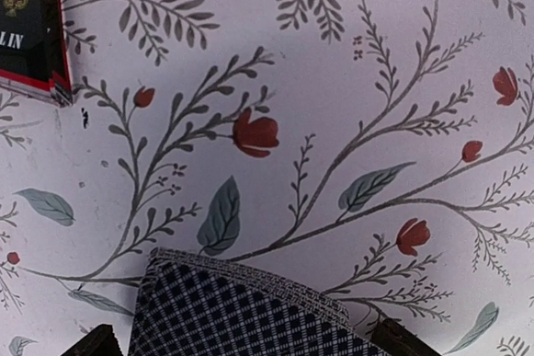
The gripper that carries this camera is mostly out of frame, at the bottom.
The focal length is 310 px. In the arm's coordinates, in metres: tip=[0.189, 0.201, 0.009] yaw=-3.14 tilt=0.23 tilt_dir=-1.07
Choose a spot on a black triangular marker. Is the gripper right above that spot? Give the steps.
Black triangular marker: pixel (7, 44)
Where the gripper would land: (245, 343)
Error right in the image ≈ -0.075 m
Error up in the image ≈ 0.101 m
Image right, in the arm's axes = (cos(yaw), sin(yaw)) = (cos(-3.14), sin(-3.14)) = (-1.000, -0.002)
Image up, in the arm's axes = (-sin(yaw), cos(yaw)) = (0.002, -1.000)
Move = error right × image right + error up × image up = -0.075 × (-1.000, -0.002) + 0.101 × (0.002, -1.000) = (0.075, -0.101) m
Target = tip + move = (0.189, 0.201) + (0.075, -0.101) = (0.264, 0.100) m
Length of the move = √(0.075² + (-0.101)²) = 0.126 m
Lined up (within 0.02 m)? 0.126 ≥ 0.02, so no
